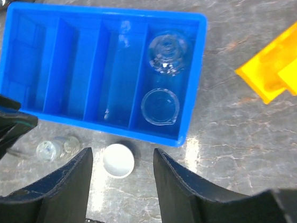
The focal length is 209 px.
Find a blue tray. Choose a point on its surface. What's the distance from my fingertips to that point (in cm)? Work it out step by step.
Where the fingertips would meet: at (122, 152), depth ≈ 14.9 cm
Blue tray: at (89, 124), depth ≈ 33.7 cm
Forward = object depth - fingertip depth = 33.7 - 14.9 = 18.8 cm
Right of the fingertips ≈ -5.6 cm
Down from the fingertips ≈ -1.9 cm
Straight-line distance = √(forward² + right² + down²) = √(18.8² + (-5.6)² + (-1.9)²) = 19.7 cm
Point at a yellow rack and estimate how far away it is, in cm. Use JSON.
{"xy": [270, 67], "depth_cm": 34.1}
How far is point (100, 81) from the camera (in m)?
0.409
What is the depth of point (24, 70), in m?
0.428
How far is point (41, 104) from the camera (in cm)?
45.0
